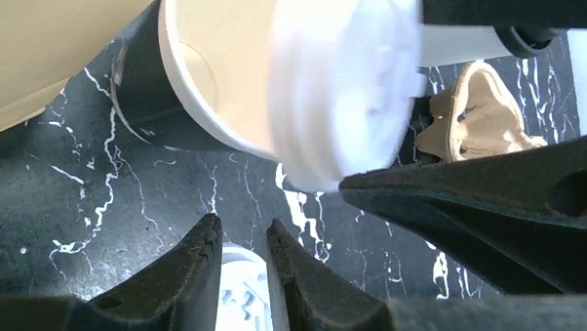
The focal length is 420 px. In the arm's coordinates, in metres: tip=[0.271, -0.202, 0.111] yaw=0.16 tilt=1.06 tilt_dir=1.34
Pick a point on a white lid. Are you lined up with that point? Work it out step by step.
White lid: pixel (346, 80)
Where the gripper would land if lowered vertically: (242, 225)
Offset right in the picture ≈ 0.022 m
Offset up in the picture ≈ 0.048 m
Picture right, in the arm's axes = (cos(yaw), sin(yaw)) = (cos(0.16), sin(0.16)) = (0.987, 0.159)
Picture up, in the arm's axes = (-sin(yaw), cos(yaw)) = (-0.159, 0.987)
Move = offset right · picture right + offset up · picture up = 0.022 · (0.987, 0.159) + 0.048 · (-0.159, 0.987) = (0.014, 0.051) m
New position = tip + move = (0.271, -0.202) + (0.014, 0.051) = (0.285, -0.151) m
Distance to move = √(0.014² + 0.051²) = 0.053 m
Lined up (within 0.02 m)? 0.053 ≥ 0.02, so no
